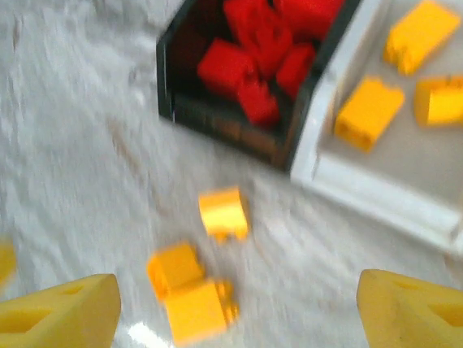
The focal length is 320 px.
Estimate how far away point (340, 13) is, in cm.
20.1
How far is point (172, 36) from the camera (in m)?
0.227
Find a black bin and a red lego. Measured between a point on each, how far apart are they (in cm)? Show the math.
Black bin: at (186, 103), depth ≈ 24.7 cm
Red lego: at (292, 73), depth ≈ 24.6 cm
Difference across the image ≈ 8.6 cm
Depth difference = 24.7 - 24.6 = 0.1 cm
Total distance = √(difference across the image² + depth difference²) = √(8.6² + 0.1²) = 8.6 cm
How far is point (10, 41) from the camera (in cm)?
38.7
